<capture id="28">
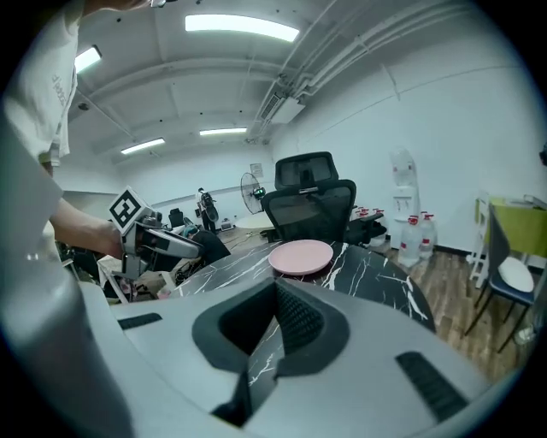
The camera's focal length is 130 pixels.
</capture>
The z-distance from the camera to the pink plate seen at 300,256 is 1.7 ft.
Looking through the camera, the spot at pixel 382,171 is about 5.0 ft away.
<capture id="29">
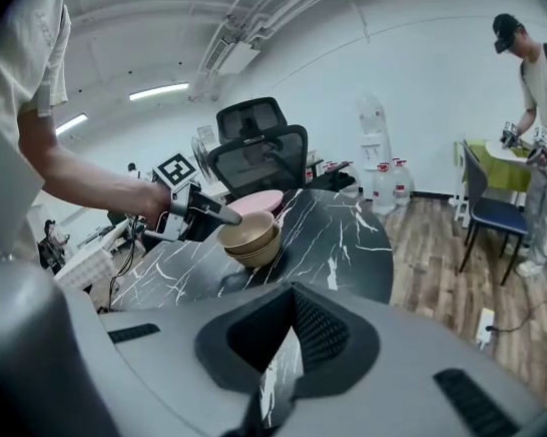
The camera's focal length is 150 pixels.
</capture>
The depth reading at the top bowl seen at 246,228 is 1.1 ft.
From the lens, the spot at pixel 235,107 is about 1.8 ft away.
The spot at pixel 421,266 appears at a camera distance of 2.5 ft.
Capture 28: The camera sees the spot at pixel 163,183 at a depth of 11.6 ft.
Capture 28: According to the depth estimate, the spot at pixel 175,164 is 11.8 ft from the camera.
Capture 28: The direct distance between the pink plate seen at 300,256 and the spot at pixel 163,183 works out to 16.9 ft.
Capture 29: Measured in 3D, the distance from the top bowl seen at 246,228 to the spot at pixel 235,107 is 1.8 ft.
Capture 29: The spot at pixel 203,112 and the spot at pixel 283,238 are 16.9 ft apart.
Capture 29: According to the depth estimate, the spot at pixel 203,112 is 12.5 ft from the camera.
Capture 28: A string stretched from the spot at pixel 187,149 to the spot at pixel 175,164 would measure 2.0 ft.
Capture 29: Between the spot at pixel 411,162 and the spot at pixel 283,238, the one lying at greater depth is the spot at pixel 411,162.
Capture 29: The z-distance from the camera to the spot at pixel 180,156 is 0.8 ft.
